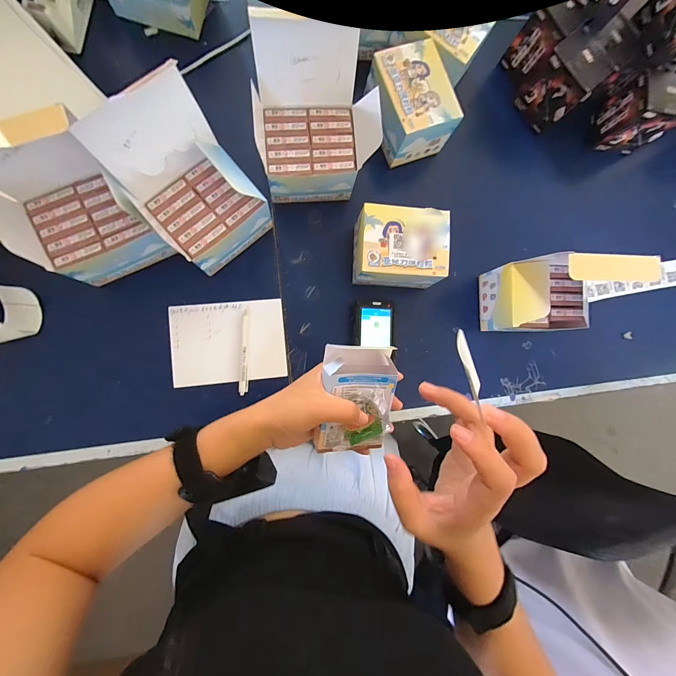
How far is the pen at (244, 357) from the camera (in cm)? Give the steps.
Edges: (244, 310), (243, 395)
Real size across the view ≈ 14.0 cm
Apparent size = √((244 − 243)² + (395 − 310)²) = 85 px
Focal length ≈ 300 px
Distance = focal length × real size / apparent size = 300 × 14.0 / 85 = 49.4 cm
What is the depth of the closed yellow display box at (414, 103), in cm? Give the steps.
Edges: (395, 46), (430, 156)
Real size across the view ≈ 19.4 cm
Apparent size = √((430 − 395)² + (156 − 46)²) = 115 px
Distance = focal length × real size / apparent size = 300 × 19.4 / 115 = 50.6 cm
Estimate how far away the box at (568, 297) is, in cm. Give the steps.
Edges: (478, 295), (675, 285)
Real size across the view ≈ 30.9 cm
Apparent size = √((675 − 478)² + (295 − 285)²) = 197 px
Distance = focal length × real size / apparent size = 300 × 30.9 / 197 = 47.1 cm
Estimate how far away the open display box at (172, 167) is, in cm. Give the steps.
Edges: (118, 93), (231, 261)
Real size across the view ≈ 27.7 cm
Apparent size = √((231 − 118)² + (261 − 93)²) = 202 px
Distance = focal length × real size / apparent size = 300 × 27.7 / 202 = 41.1 cm
